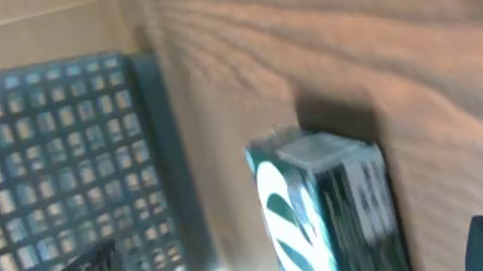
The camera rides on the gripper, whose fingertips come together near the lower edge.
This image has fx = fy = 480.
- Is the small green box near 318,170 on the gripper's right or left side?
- right
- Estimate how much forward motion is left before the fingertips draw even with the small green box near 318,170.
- That'd be 4.3 centimetres.
